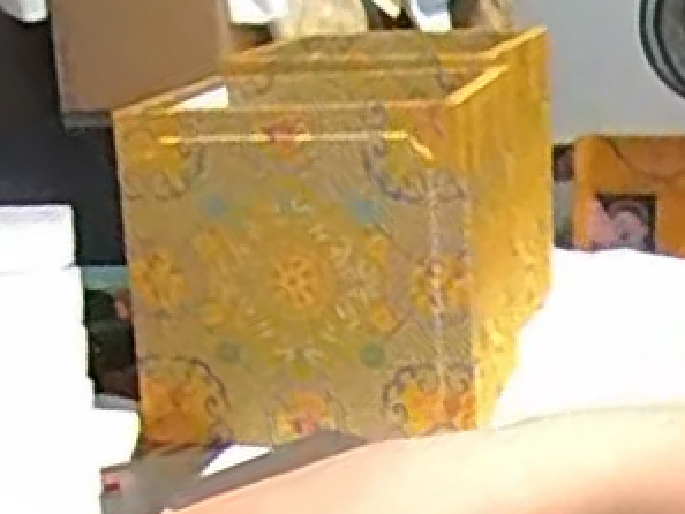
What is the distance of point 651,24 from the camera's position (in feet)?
8.366

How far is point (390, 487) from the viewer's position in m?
0.267

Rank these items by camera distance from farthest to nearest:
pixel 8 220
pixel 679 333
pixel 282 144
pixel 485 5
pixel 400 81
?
pixel 485 5, pixel 679 333, pixel 400 81, pixel 282 144, pixel 8 220

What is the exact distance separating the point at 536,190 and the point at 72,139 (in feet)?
2.487

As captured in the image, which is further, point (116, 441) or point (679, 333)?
point (679, 333)

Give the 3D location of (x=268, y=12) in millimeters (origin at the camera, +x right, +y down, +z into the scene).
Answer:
(-81, -267, 1551)

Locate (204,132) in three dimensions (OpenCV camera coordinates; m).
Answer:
(-0.070, -0.063, 0.725)

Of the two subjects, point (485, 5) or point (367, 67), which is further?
point (485, 5)

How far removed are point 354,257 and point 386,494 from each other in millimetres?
456

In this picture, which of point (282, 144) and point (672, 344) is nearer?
point (282, 144)

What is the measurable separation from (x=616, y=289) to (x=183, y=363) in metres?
0.414

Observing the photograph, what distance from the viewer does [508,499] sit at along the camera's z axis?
0.267m

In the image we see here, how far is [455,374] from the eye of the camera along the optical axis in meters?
0.717

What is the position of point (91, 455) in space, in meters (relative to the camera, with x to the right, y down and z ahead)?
(-0.128, 0.101, 0.726)

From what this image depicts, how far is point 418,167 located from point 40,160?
89.9 centimetres

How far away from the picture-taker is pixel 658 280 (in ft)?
3.454

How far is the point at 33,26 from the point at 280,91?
1.974ft

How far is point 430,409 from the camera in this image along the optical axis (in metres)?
0.725

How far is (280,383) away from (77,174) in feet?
2.844

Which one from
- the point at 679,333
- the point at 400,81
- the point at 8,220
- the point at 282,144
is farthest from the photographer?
the point at 679,333

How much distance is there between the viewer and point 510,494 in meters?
0.268

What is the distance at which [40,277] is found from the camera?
2.070ft

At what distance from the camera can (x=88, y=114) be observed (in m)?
1.519
